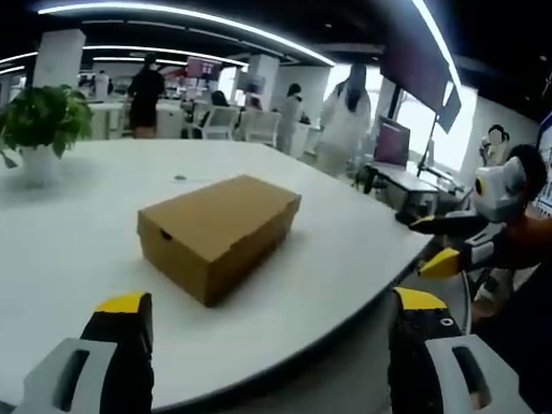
Taking depth into account, what's the distance between pixel (113, 267) and pixel (195, 144)? Give it in centimeters.
93.3 cm
Looking at this photo, is pixel (208, 170) or pixel (195, 144) farther from where the picture was taken?
Pixel (195, 144)
What's the range from the camera to pixel (114, 260)? Give it in centimeters.
30.5 cm
Estimate how far pixel (126, 243) lies from pixel (138, 276) in the physical scene. Give it in centimeters.
9.2 cm
What distance is pixel (126, 243) from the camera at? Give it in centimeters.
35.3 cm
At what distance from the camera does pixel (113, 267) appear? Give it in centimeters.
29.3 cm
Let me know the depth of pixel (138, 276). Give it in centimeters.
29.8 cm
what depth is pixel (97, 280) at
Give it in centimeters.
25.7 cm
